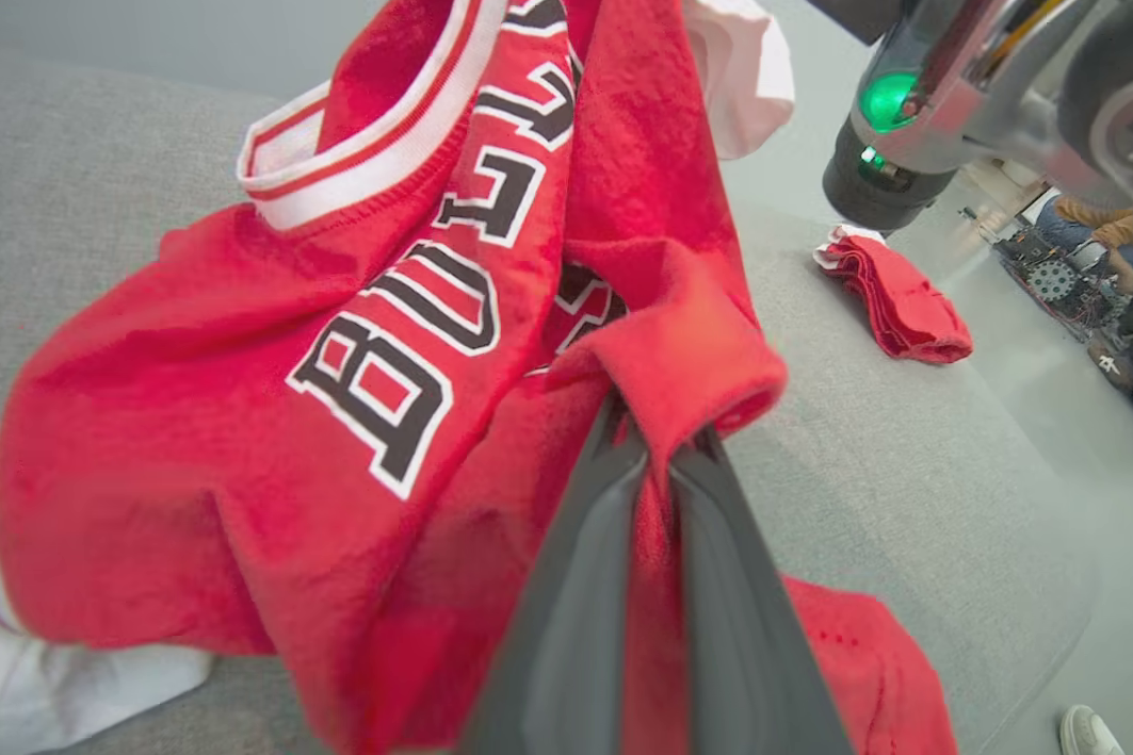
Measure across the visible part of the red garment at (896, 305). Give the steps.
Actual size ≈ 16.2 cm
Opposite edges: (832, 241), (952, 361)
Size in the image = sqrt((952 - 832)^2 + (361 - 241)^2) = 170 px
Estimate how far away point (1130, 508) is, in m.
1.21
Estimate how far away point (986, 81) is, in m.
0.14
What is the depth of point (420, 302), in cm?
13.9
